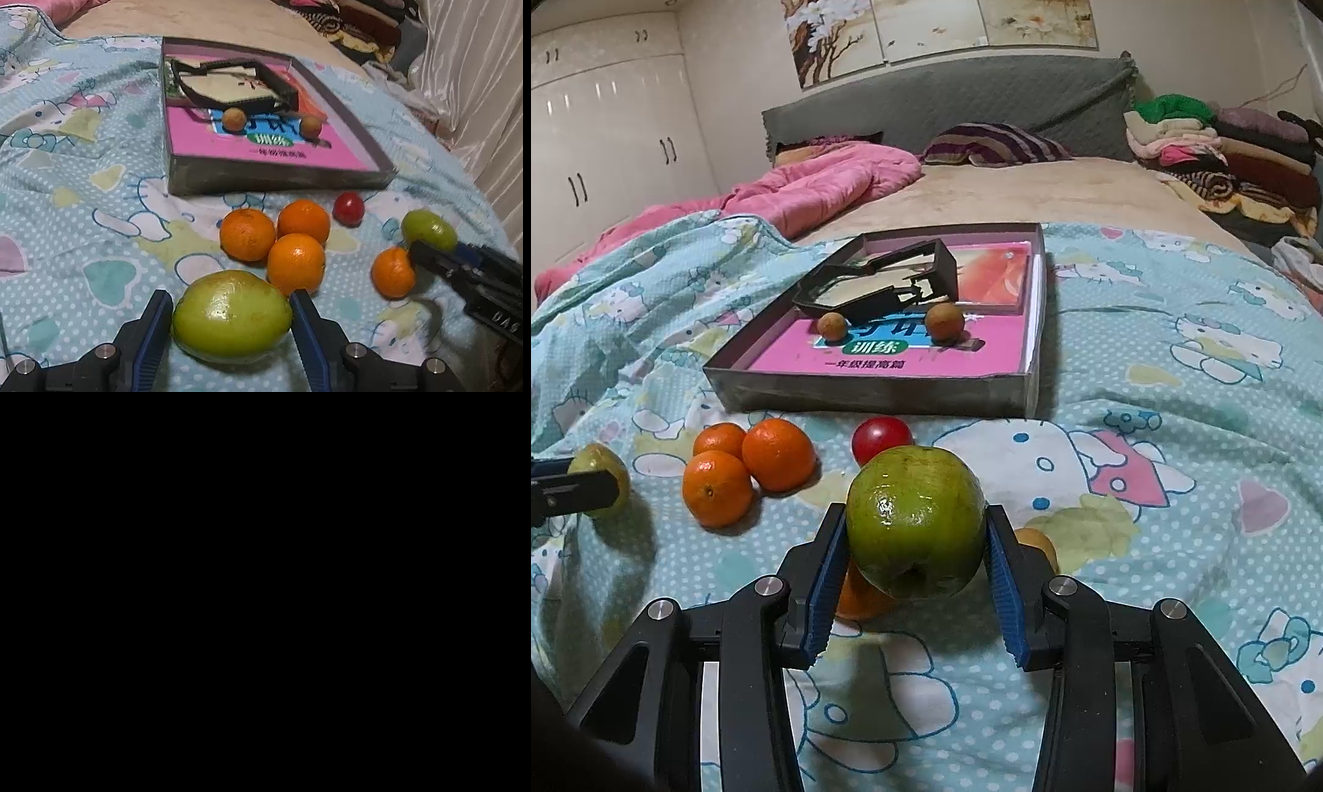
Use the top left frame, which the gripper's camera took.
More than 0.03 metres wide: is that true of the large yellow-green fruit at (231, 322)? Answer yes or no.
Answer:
Yes
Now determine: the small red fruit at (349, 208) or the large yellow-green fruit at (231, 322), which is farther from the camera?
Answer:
The small red fruit
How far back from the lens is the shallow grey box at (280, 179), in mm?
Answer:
Roughly 221 millimetres
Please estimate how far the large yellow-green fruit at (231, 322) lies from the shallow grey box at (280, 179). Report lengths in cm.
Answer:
Roughly 14.2 centimetres
